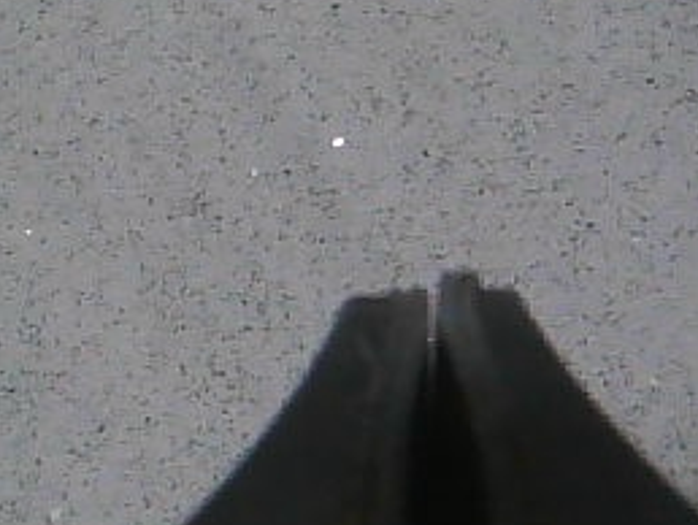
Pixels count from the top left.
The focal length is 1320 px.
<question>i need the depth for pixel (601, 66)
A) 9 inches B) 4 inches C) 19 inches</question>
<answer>C) 19 inches</answer>
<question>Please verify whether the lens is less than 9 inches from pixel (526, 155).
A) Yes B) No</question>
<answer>B) No</answer>
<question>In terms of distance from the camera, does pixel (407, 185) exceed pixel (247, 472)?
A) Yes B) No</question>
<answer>A) Yes</answer>
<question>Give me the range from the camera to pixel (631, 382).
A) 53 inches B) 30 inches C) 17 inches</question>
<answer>C) 17 inches</answer>
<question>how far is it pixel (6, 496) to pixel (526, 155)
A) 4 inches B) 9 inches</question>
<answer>B) 9 inches</answer>
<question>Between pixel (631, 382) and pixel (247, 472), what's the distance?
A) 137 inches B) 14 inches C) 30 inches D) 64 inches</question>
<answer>B) 14 inches</answer>
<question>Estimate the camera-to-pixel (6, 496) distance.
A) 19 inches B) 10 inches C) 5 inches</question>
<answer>A) 19 inches</answer>
